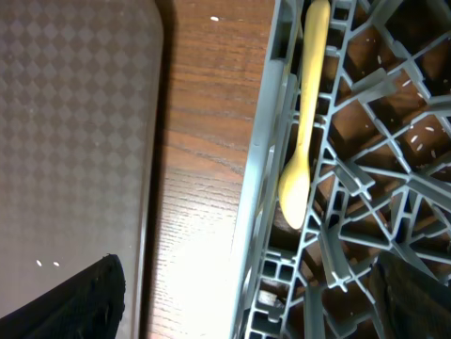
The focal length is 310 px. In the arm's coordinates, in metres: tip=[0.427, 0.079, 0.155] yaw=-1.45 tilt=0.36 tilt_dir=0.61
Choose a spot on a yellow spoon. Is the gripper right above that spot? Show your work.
Yellow spoon: pixel (294, 183)
Where the gripper would land: (271, 204)
Error right in the picture ~ 0.014 m
Error up in the picture ~ 0.011 m
Picture right, in the arm's axes = (cos(yaw), sin(yaw)) = (cos(-1.45), sin(-1.45)) = (0.121, -0.993)
Picture up, in the arm's axes = (-sin(yaw), cos(yaw)) = (0.993, 0.121)
Move = error right * picture right + error up * picture up = 0.014 * (0.121, -0.993) + 0.011 * (0.993, 0.121) = (0.013, -0.013) m
Target = tip + move = (0.427, 0.079) + (0.013, -0.013) = (0.440, 0.066) m
Distance to move = sqrt(0.013**2 + (-0.013)**2) = 0.018 m
Lined up (within 0.02 m)? 0.018 < 0.02, so yes
